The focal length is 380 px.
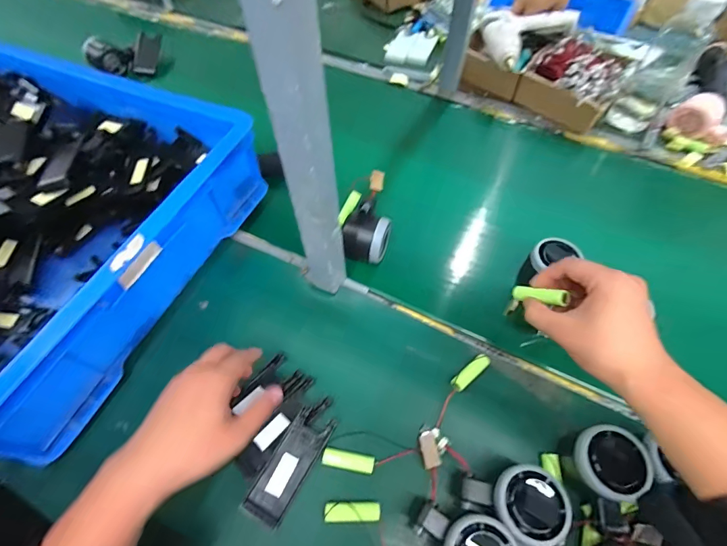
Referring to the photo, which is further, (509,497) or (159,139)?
(159,139)

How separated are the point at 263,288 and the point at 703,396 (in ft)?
1.39

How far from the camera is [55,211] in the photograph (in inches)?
18.60

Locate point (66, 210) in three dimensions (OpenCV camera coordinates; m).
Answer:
(-0.375, -0.079, 0.477)

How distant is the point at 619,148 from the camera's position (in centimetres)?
61.5

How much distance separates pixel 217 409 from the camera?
294 mm

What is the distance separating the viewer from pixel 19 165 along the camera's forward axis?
473mm

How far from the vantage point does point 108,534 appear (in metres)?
0.24

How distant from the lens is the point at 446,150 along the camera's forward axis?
718 millimetres

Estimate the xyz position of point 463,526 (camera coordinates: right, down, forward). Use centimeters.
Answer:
(8.0, 20.1, 30.0)

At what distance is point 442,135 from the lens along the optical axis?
2.292 feet

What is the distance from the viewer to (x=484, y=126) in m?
0.69

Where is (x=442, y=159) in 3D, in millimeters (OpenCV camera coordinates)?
(151, -218, 725)

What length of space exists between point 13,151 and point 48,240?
12.0cm

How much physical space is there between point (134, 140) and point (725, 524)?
0.69 meters

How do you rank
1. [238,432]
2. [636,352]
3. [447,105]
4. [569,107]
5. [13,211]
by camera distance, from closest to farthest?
[636,352] → [238,432] → [13,211] → [569,107] → [447,105]

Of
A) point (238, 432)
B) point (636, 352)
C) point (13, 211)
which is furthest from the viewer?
point (13, 211)

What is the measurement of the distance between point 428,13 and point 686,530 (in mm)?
917

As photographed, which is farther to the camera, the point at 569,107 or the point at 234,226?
the point at 569,107

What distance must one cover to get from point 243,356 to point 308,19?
27.5cm

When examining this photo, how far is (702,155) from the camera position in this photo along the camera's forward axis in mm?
588

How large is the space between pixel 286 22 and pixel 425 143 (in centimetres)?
52.8

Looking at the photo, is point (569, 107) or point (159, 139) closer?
point (159, 139)
